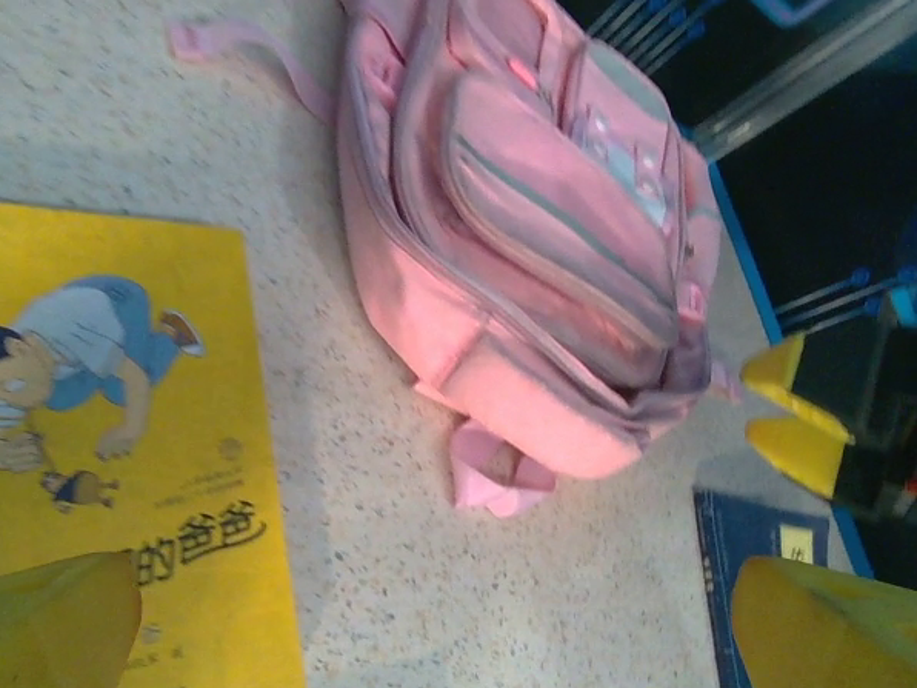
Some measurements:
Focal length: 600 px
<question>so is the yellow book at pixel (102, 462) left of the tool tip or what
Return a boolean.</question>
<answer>true</answer>
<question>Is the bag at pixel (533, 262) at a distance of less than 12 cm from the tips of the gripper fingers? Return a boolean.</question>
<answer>false</answer>
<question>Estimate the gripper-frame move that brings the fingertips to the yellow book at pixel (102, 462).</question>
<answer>left by 12.4 cm, down by 6.0 cm, forward by 11.3 cm</answer>
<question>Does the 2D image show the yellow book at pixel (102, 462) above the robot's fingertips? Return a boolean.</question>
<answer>true</answer>
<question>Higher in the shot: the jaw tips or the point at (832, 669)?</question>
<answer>the jaw tips</answer>
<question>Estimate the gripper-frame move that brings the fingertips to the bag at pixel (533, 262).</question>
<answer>right by 5.6 cm, down by 3.0 cm, forward by 27.0 cm</answer>
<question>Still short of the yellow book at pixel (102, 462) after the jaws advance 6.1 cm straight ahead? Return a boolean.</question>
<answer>true</answer>
